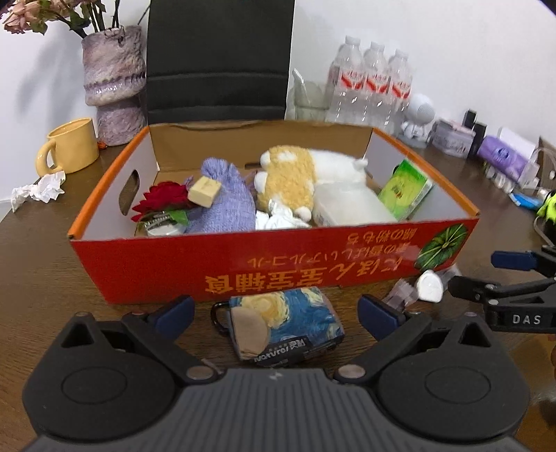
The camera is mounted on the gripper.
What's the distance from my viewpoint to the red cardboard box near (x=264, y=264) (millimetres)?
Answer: Around 166 millimetres
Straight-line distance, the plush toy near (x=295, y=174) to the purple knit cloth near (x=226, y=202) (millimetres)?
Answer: Around 73 millimetres
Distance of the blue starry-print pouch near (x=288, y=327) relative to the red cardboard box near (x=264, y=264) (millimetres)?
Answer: Around 43 millimetres
